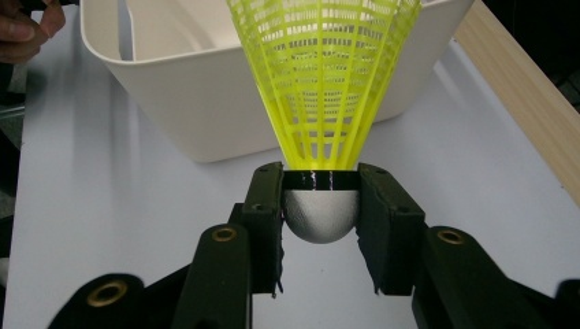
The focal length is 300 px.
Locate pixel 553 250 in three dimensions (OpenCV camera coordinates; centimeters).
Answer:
(22.9, 7.4, 25.6)

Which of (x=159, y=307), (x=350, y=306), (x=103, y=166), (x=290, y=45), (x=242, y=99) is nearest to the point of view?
(x=159, y=307)

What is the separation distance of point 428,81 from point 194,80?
0.27 m

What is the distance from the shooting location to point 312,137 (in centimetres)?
9.3

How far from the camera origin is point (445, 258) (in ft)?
0.20

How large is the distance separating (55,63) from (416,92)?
407 mm

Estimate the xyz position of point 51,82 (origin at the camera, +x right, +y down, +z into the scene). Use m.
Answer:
(-0.274, -0.094, 0.339)

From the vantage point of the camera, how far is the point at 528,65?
14.67 inches

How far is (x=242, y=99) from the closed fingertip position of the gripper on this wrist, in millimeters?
117

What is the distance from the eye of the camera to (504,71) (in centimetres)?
36.7

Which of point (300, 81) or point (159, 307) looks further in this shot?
point (300, 81)

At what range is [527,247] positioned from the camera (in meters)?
0.26

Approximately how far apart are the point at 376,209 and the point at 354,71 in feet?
0.13

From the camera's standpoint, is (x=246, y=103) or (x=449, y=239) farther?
(x=246, y=103)

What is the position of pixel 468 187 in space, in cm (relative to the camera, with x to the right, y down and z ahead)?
(17.1, 2.2, 28.2)

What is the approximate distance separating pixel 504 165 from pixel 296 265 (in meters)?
0.23

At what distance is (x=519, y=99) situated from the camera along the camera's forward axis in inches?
13.76

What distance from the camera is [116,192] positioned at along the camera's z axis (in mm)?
285

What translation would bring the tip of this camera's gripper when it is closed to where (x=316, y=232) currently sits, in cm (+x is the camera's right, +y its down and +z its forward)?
(0.0, 1.5, -1.9)

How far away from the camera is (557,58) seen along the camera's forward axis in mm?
1043

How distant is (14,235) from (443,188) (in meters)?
0.40

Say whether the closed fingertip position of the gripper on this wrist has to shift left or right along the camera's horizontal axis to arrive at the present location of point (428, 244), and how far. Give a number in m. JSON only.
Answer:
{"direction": "right", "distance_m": 0.022}

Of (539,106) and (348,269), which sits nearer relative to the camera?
(348,269)

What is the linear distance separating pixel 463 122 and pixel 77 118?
0.41m

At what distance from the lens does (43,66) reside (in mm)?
349

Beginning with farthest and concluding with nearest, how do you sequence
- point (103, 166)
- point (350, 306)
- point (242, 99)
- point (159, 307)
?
point (103, 166) > point (350, 306) > point (242, 99) > point (159, 307)

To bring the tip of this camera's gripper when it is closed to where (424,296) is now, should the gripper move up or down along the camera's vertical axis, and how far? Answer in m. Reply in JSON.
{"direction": "down", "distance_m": 0.024}
